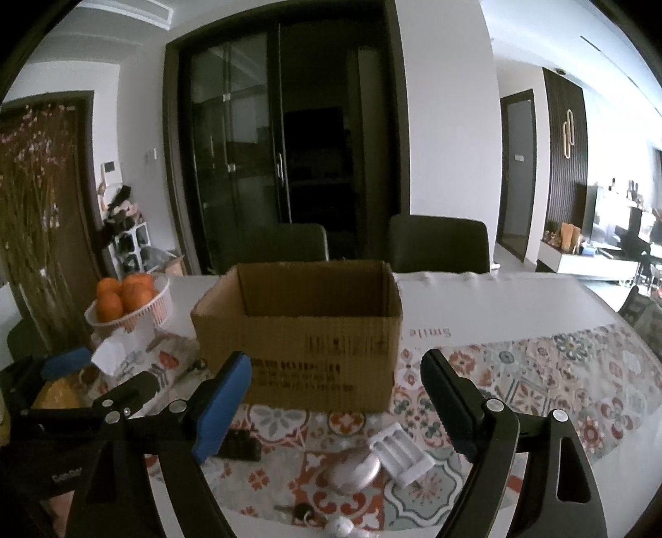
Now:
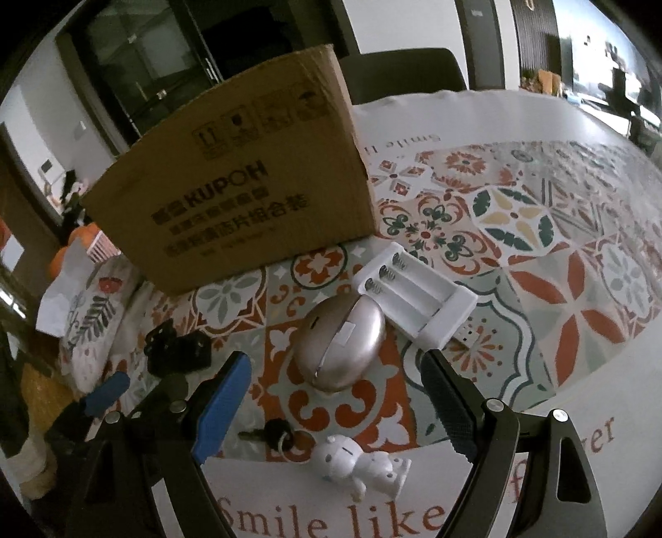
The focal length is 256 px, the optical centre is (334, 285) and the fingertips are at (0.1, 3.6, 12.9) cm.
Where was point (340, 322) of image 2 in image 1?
[357, 462]
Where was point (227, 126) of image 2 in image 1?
[329, 342]
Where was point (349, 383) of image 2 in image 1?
[353, 492]
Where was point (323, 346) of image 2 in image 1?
[345, 472]
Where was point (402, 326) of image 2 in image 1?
[388, 470]
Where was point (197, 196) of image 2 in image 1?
[290, 365]
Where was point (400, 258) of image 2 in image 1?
[397, 433]
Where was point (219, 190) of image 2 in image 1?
[306, 368]
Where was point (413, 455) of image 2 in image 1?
[379, 533]
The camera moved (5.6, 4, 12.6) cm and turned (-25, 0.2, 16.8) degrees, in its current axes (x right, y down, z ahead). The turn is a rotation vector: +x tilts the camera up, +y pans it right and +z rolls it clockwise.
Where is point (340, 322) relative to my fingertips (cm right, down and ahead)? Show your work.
Match in image 1: (357, 462)
Lens distortion: too large to triangulate
Depth ≈ 14.0 cm
Right of the camera = (x − centre x) × depth ÷ focal length = (340 − 334) × 14.0 ÷ 256 = 0.3 cm
Down from the camera = (y − centre y) × depth ÷ focal length = (322 − 285) × 14.0 ÷ 256 = 2.0 cm
Offset = (right, down, depth) − fingertips = (0.3, 2.0, 14.0) − (0.1, 3.6, 12.9) = (0.2, -1.6, 1.1) cm
Between the fingers? maybe
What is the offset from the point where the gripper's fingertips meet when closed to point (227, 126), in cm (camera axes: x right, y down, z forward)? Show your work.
Match in image 1: (329, 342)
Lens distortion: too large to triangulate
Depth ≈ 11.7 cm
Right of the camera ≈ -6.2 cm
Down from the camera ≈ -9.2 cm
Offset = (right, down, depth) − fingertips = (-6.2, -9.2, 11.7) − (0.1, 3.6, 12.9) = (-6.3, -12.8, -1.2) cm
Between the fingers? no
